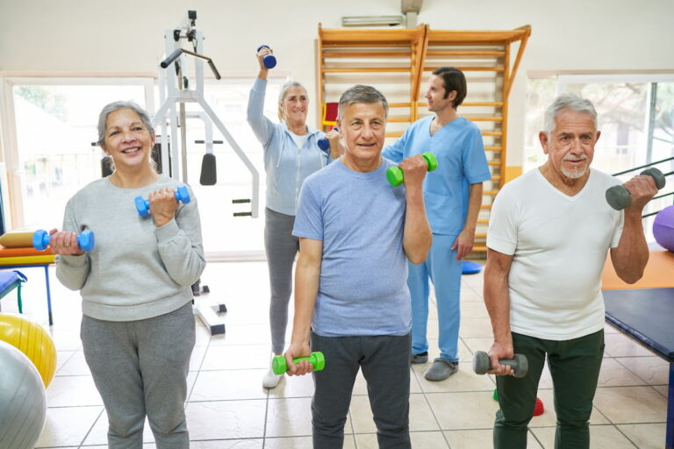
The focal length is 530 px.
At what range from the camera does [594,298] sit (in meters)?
1.51

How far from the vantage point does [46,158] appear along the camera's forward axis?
17.4 ft

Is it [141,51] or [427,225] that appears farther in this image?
[141,51]

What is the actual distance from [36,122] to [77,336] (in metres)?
2.87

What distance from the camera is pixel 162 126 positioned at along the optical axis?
3.08m

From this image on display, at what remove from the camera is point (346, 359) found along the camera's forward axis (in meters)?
1.48

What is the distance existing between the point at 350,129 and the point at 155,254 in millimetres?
645

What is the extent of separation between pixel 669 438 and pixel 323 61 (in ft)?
13.3

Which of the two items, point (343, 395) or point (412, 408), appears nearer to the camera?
point (343, 395)

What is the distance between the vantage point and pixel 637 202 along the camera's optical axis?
4.44 feet

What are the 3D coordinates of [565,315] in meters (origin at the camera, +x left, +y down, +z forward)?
(-0.63, 0.25, 1.48)

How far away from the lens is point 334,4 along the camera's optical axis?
196 inches

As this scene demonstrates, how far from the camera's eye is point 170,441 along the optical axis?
159 centimetres

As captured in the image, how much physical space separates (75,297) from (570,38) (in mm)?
4965

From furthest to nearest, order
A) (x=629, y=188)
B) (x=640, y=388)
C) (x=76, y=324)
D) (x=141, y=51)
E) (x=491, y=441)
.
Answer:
(x=141, y=51) → (x=76, y=324) → (x=640, y=388) → (x=491, y=441) → (x=629, y=188)

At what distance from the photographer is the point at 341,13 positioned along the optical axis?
196 inches

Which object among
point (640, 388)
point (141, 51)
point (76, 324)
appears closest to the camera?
point (640, 388)

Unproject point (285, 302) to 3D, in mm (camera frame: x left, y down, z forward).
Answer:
(241, 369, 2502)

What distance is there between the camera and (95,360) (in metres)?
1.50

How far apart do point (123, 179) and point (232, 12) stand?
12.7 feet

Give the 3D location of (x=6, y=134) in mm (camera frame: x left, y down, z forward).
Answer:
(3158, -860, 5094)

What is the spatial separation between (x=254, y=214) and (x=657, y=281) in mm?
2328
